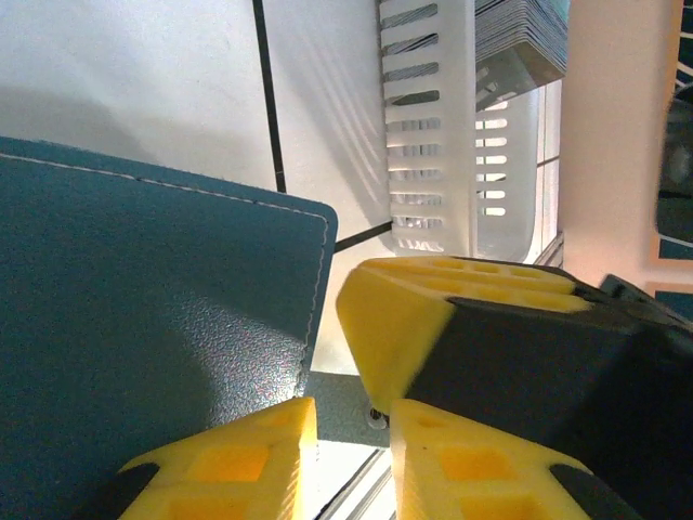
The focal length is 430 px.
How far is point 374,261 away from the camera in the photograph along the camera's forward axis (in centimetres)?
12.7

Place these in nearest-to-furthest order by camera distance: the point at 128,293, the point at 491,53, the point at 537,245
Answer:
the point at 128,293, the point at 491,53, the point at 537,245

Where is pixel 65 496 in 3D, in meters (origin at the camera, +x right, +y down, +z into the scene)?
(-0.044, 0.037, 0.066)

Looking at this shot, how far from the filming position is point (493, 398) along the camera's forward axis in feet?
0.31

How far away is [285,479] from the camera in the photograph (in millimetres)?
61

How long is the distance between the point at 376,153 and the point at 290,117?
0.05 meters

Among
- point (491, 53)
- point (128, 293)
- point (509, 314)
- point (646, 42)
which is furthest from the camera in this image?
point (646, 42)

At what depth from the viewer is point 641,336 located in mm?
86

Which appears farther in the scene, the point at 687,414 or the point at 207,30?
the point at 207,30

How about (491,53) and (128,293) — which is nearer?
(128,293)

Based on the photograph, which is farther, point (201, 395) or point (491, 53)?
point (491, 53)

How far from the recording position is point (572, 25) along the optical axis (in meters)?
0.51

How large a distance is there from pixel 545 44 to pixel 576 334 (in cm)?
12.5

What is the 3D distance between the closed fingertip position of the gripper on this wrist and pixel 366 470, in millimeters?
109

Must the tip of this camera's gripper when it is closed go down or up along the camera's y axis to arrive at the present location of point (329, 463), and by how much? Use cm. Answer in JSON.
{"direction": "down", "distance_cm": 4.3}

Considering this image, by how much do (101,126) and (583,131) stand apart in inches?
22.99

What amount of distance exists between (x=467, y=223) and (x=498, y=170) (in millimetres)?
101

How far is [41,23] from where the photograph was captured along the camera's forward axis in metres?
0.08

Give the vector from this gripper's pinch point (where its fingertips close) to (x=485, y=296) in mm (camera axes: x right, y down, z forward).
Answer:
(34, -26, 13)

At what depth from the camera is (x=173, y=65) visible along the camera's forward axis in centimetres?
10.0

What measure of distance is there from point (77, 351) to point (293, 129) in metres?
0.09

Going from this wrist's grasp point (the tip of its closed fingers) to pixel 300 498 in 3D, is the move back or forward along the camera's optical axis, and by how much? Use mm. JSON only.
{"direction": "back", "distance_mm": 28}

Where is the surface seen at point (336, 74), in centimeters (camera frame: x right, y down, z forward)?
(-0.3, -6.6, 14.9)

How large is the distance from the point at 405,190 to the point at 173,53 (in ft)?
0.33

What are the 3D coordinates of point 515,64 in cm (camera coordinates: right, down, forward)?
(6.5, -7.6, 16.2)

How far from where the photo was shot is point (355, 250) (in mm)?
168

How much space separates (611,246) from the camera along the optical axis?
22.08 inches
